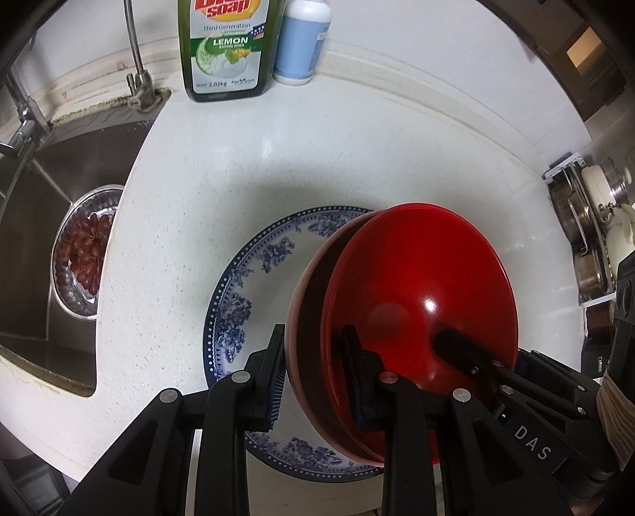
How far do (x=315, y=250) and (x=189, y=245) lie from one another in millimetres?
102

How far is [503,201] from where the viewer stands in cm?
31.0

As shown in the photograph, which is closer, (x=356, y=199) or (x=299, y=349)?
(x=299, y=349)

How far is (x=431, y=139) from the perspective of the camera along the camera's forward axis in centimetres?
29.8

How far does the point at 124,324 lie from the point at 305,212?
6.79 inches

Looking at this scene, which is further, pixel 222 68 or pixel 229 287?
pixel 222 68

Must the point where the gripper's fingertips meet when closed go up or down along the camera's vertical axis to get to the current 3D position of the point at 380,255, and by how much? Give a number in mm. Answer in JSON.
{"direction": "up", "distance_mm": 42}

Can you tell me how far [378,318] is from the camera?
0.138 meters

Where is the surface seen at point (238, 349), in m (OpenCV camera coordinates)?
(-0.049, 0.051, 0.145)

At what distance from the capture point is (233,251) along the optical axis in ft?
0.612

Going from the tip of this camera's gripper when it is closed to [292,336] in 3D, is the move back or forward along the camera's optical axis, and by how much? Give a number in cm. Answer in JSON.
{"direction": "back", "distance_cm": 4.4}

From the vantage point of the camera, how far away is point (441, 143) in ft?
0.993

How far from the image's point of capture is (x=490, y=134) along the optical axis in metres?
0.361

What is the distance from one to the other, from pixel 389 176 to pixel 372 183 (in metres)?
0.029

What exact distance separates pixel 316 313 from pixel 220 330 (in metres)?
0.084

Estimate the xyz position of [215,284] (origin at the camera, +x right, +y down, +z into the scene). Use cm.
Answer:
(-7.6, 1.1, 17.6)

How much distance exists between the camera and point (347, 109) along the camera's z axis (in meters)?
0.270

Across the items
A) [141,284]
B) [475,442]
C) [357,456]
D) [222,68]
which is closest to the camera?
[475,442]

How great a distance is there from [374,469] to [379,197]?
24.9cm

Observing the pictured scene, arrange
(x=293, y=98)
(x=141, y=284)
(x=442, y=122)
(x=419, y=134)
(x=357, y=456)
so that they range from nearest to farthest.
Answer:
(x=357, y=456)
(x=141, y=284)
(x=293, y=98)
(x=419, y=134)
(x=442, y=122)

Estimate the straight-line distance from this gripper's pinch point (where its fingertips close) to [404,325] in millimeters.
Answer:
57

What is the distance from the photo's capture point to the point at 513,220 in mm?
305

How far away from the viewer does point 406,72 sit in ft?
0.910

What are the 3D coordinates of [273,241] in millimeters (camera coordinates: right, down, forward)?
(-29, -20, 169)

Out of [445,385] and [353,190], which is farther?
[353,190]

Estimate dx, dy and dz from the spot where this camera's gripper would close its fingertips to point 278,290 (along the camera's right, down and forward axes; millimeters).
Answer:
(-25, -20, 38)

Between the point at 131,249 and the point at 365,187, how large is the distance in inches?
9.03
